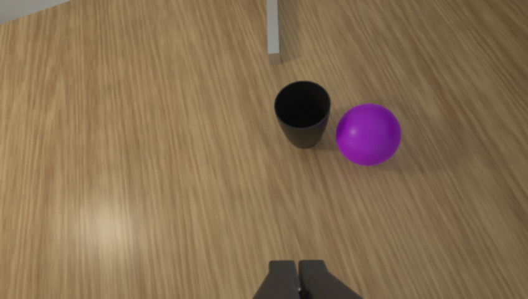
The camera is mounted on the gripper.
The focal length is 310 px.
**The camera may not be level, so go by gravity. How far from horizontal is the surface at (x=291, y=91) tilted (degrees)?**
87

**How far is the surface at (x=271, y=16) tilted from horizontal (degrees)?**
0

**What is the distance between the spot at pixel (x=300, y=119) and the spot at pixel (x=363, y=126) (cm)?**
9.6

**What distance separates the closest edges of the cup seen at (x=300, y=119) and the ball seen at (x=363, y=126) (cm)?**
1.1

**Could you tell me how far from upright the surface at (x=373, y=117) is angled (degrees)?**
83

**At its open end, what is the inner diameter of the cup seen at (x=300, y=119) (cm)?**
5.6

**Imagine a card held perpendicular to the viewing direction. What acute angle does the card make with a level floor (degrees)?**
25

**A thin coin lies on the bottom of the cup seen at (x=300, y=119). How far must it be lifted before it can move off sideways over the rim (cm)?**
6.2

